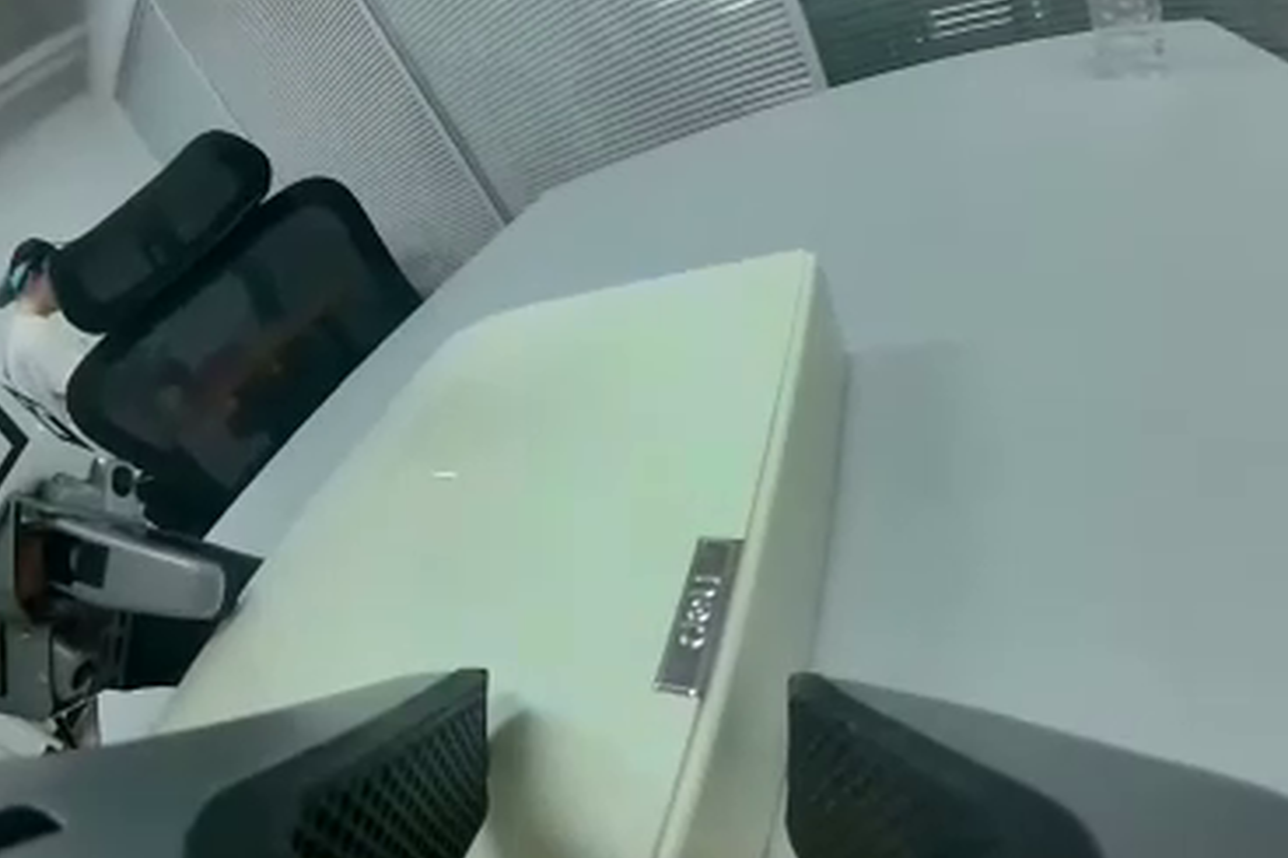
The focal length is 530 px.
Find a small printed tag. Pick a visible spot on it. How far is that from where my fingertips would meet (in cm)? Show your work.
Where the fingertips would meet: pixel (602, 684), depth: about 10.7 cm
Small printed tag: pixel (708, 618), depth: about 10.1 cm
Forward = object depth - fingertip depth = 10.1 - 10.7 = -0.6 cm
Right of the fingertips: about 2.2 cm
Down from the fingertips: about -1.7 cm
Total distance = sqrt(forward^2 + right^2 + down^2) = sqrt((-0.6)^2 + 2.2^2 + (-1.7)^2) = 2.8 cm
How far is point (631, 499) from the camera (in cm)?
12.3
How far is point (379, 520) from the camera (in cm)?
14.8
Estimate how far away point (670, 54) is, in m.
0.922
